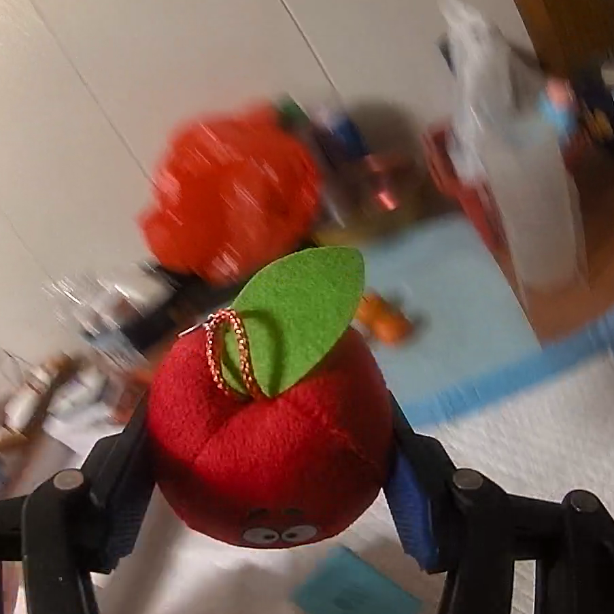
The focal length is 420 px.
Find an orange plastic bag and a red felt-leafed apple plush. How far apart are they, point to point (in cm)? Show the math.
Orange plastic bag: pixel (236, 186), depth ≈ 53.0 cm
Red felt-leafed apple plush: pixel (270, 435), depth ≈ 8.6 cm
Difference across the image ≈ 16.8 cm
Depth difference = 53.0 - 8.6 = 44.4 cm
Straight-line distance = √(difference across the image² + depth difference²) = √(16.8² + 44.4²) = 47.5 cm
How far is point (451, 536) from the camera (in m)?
0.063
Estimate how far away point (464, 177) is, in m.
0.370
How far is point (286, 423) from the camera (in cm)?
8.7
